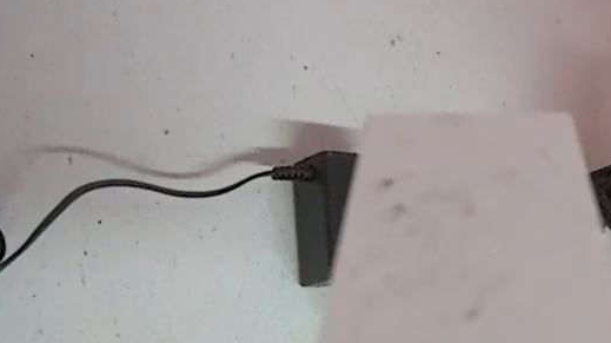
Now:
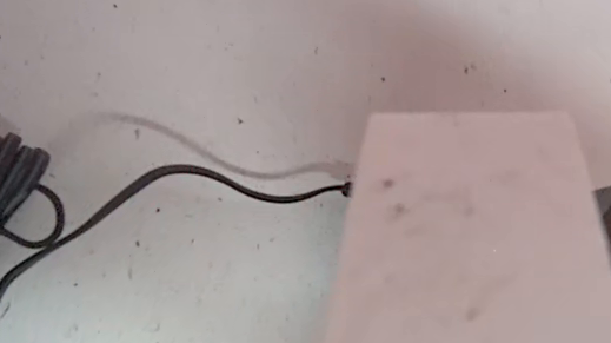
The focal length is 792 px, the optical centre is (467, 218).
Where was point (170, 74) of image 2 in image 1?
[92, 104]
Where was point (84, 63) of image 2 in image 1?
[11, 109]
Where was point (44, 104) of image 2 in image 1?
out of view
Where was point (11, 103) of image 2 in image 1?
out of view
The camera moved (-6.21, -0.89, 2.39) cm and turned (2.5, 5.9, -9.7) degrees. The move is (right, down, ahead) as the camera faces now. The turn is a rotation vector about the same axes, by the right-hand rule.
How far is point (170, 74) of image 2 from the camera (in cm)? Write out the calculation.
In image 1: (92, 104)
Lens distortion: small, but non-square pixels can throw off triangulation
Estimated depth ≈ 24.3 cm
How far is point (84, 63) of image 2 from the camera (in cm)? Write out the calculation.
In image 1: (11, 109)
Lens distortion: small, but non-square pixels can throw off triangulation
Estimated depth ≈ 22.3 cm
